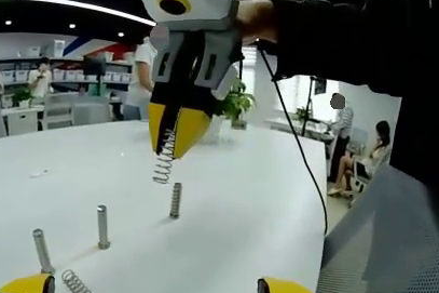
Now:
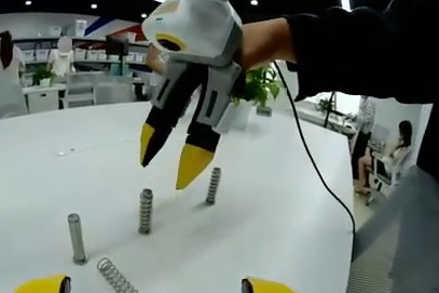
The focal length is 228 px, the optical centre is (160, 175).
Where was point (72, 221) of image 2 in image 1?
[36, 235]
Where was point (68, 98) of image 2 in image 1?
[47, 120]
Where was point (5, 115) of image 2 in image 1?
out of view
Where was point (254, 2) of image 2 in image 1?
hidden
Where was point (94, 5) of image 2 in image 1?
[72, 25]
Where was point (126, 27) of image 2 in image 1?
[104, 46]
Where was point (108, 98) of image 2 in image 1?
[86, 119]
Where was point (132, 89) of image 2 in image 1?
[109, 109]
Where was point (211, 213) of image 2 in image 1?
[175, 226]
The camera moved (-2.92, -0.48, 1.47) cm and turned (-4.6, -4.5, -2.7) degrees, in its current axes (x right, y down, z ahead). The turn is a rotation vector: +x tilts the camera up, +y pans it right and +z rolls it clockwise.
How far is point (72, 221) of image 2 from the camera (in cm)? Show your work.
In image 1: (36, 235)
Lens distortion: too large to triangulate
Estimated depth ~ 19.7 cm
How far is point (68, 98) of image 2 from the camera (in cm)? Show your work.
In image 1: (47, 120)
Lens distortion: too large to triangulate
Estimated depth ~ 271.5 cm
